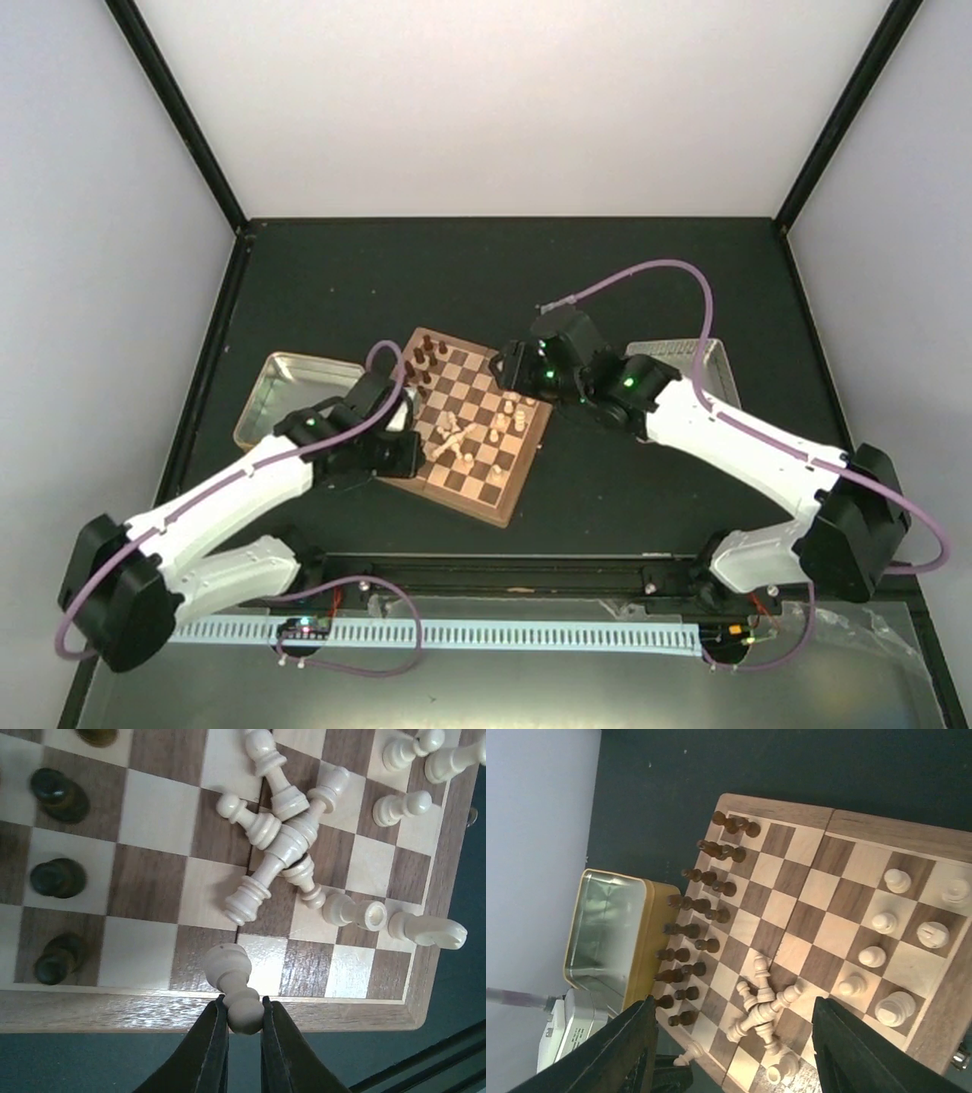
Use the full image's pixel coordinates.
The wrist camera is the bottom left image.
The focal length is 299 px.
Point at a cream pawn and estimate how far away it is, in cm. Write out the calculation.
Location: (229, 967)
Edges: (218, 945), (253, 1032)
Apparent span = √((253 - 218)² + (1032 - 945)²) = 94 px
Actual span ≈ 2.9 cm
Distance = focal length × actual span / apparent span = 299 × 2.9 / 94 = 9.2 cm
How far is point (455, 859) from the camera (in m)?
0.190
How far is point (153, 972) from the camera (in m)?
0.133
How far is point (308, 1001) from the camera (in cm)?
16.3
